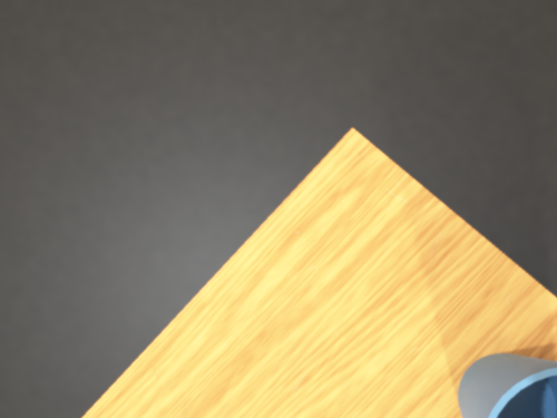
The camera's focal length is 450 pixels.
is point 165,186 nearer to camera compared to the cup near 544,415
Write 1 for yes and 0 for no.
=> 0
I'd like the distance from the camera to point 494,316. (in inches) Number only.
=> 12.2
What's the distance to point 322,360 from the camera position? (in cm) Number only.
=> 32.6
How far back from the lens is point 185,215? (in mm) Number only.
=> 361
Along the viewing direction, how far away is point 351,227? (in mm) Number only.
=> 336
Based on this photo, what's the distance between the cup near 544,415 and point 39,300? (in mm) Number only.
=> 382
